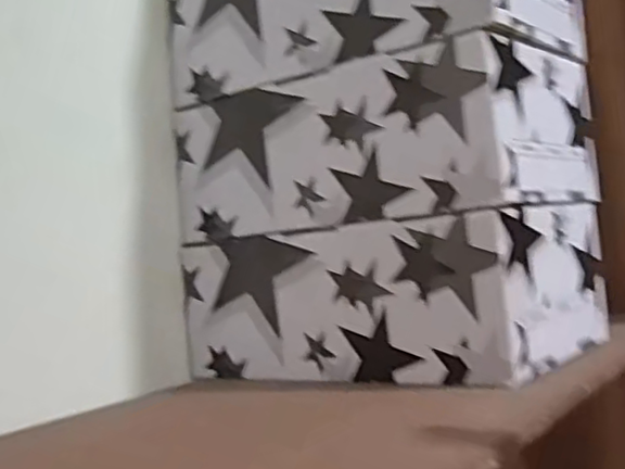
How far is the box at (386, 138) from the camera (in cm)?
54.1
